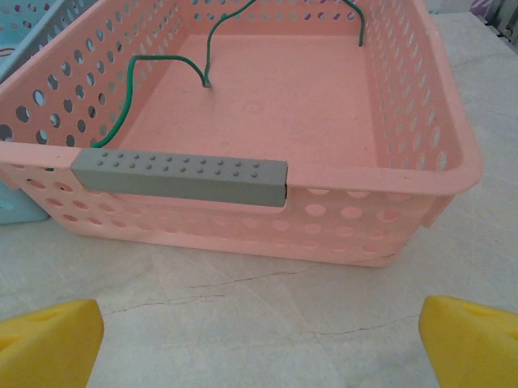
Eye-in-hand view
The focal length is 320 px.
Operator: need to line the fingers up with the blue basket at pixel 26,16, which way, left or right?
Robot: Left.
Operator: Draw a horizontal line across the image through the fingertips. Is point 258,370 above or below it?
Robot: Below.
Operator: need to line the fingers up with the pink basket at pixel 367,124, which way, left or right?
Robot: Right.
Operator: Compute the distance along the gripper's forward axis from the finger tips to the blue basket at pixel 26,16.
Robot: 33.2 cm.
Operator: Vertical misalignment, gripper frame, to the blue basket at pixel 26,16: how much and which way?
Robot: Up 9.6 cm.
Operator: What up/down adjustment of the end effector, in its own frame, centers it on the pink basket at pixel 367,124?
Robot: Up 1.4 cm.
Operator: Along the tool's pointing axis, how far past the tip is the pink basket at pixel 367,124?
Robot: 17.2 cm.
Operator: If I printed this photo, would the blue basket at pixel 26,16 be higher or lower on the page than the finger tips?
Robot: Higher.
